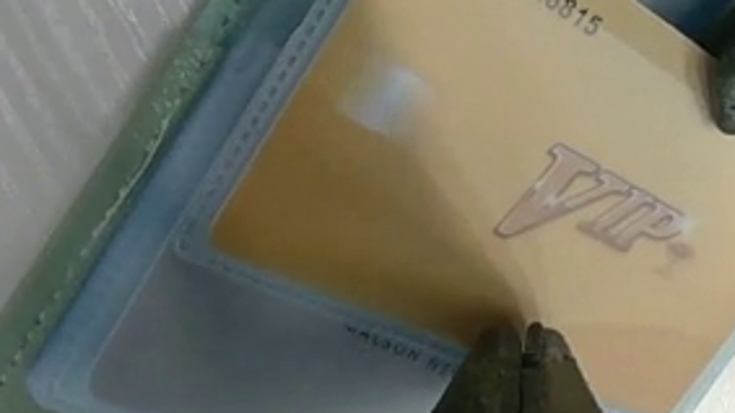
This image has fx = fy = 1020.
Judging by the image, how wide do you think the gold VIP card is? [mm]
54 millimetres

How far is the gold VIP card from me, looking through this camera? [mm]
141 millimetres

